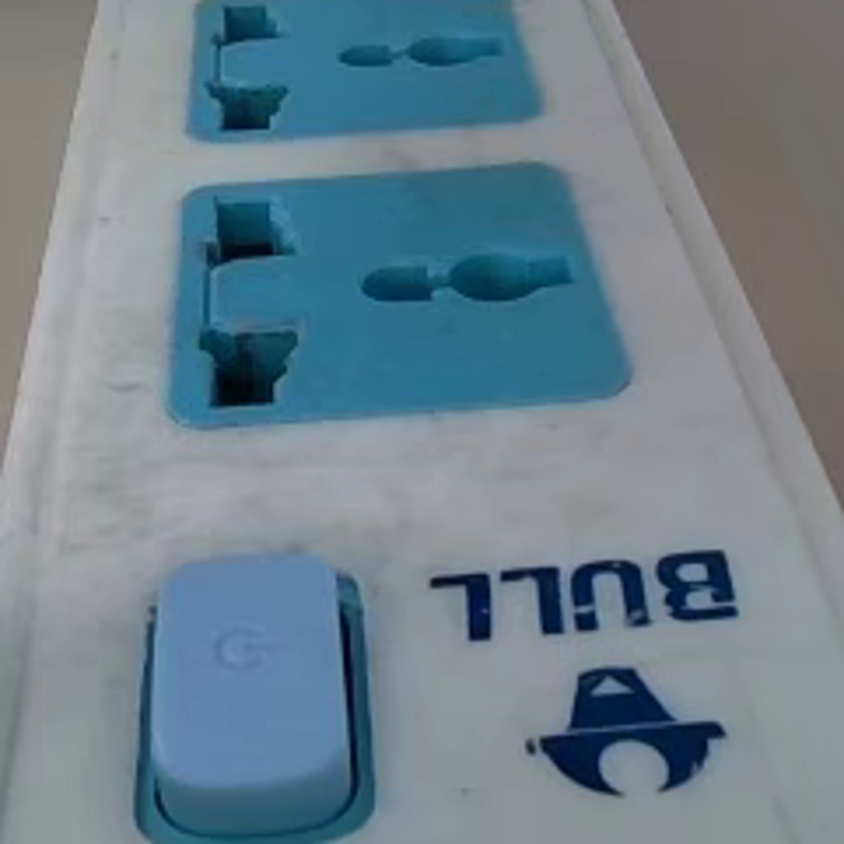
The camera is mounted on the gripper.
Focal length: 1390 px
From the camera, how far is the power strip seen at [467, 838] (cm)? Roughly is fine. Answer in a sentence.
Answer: Relative to the camera, the power strip seen at [467, 838] sits at a depth of 7 cm.
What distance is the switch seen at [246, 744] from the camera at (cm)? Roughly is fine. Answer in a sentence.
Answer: In this image, the depth of the switch seen at [246, 744] is roughly 7 cm.
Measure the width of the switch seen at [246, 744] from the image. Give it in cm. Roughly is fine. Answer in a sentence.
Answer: To fit around the switch seen at [246, 744], the fingers should spread 1 cm.
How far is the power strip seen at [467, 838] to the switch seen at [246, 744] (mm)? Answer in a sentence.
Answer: The vector from the power strip seen at [467, 838] to the switch seen at [246, 744] has a length of 12 mm.
